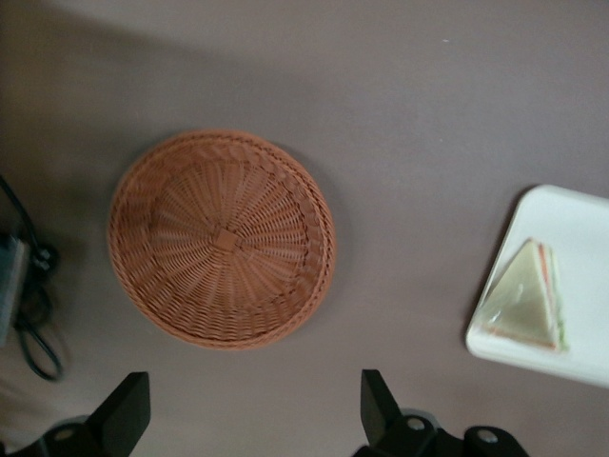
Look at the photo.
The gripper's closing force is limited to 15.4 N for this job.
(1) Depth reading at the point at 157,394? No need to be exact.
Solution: Approx. 584 mm
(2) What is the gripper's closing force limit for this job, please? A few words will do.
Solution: 15.4 N
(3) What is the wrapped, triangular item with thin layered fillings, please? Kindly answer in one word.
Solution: Sandwich
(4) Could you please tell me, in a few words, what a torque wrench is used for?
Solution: Tightening bolts to a set torque
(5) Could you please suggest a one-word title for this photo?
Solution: Tabletop
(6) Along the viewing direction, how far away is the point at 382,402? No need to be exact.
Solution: Approx. 119 mm
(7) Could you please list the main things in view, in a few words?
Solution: Basket, sandwich, white tray, cables, gripper parts
